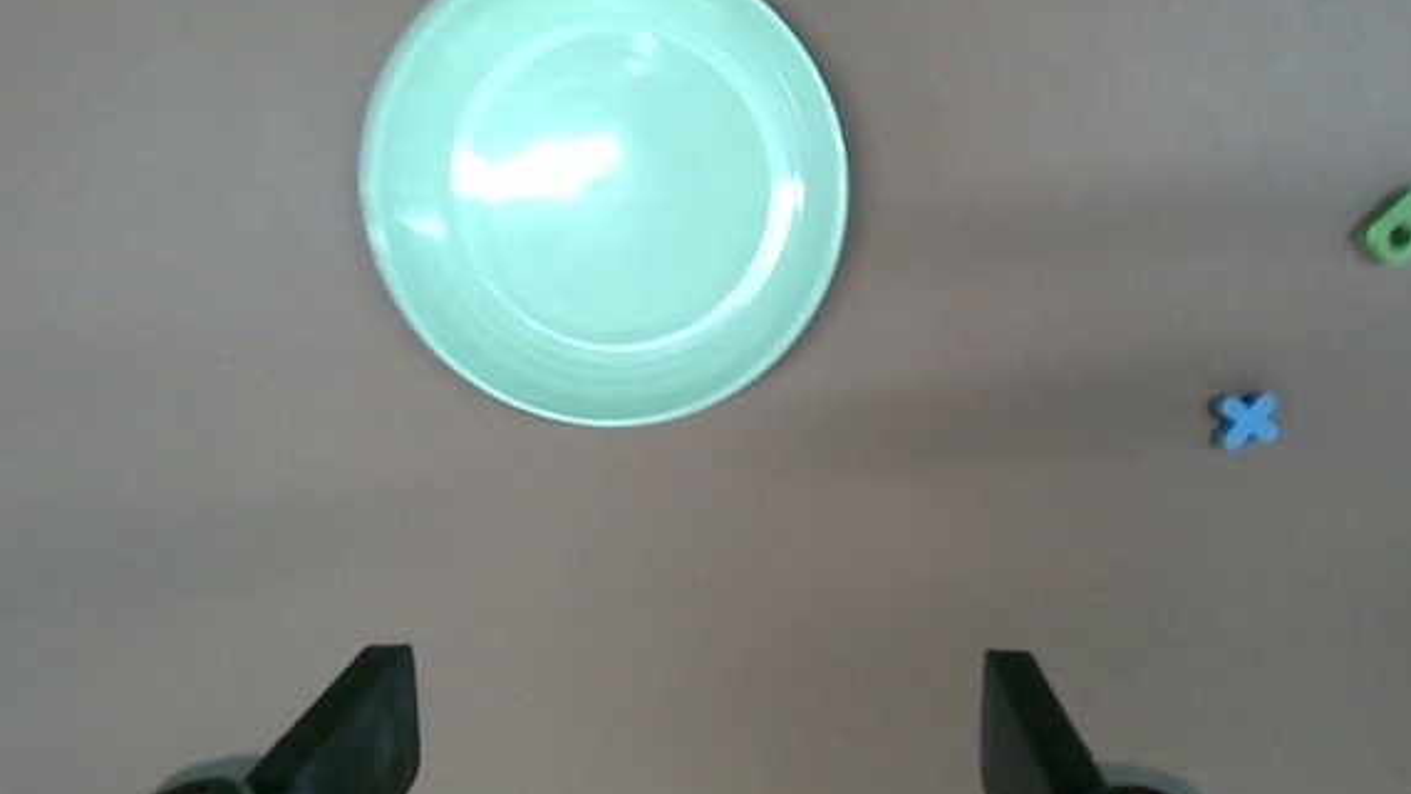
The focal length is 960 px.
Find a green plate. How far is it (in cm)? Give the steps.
Location: (606, 155)
Edges: (360, 179), (846, 179)
Size in the image = 846 - 360 = 486 px
Real size ~ 20.1 cm
Depth = focal length * real size / size in the image = 960 * 20.1 / 486 = 39.7 cm
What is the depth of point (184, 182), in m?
0.420
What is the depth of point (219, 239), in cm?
42.4
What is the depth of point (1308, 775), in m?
0.470
